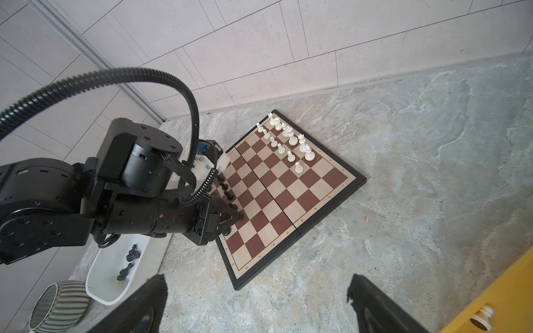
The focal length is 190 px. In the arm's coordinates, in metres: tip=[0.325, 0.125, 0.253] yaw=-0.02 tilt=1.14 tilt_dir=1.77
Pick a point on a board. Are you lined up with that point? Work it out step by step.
Board: pixel (284, 200)
Where the gripper would land, going straight down: (324, 310)
Error right in the image ≈ -0.038 m
Error up in the image ≈ 0.167 m
Image right, in the arm's axes = (cos(yaw), sin(yaw)) = (cos(-0.02), sin(-0.02)) = (1.000, -0.020)
Image up, in the arm's axes = (-sin(yaw), cos(yaw)) = (0.020, 1.000)
Move = error right * image right + error up * image up = -0.038 * (1.000, -0.020) + 0.167 * (0.020, 1.000) = (-0.035, 0.168) m
New position = tip + move = (0.325, 0.125) + (-0.035, 0.168) = (0.290, 0.293) m
Length of the move = sqrt((-0.035)^2 + 0.168^2) = 0.172 m
Lined up (within 0.02 m)? 0.172 >= 0.02, so no
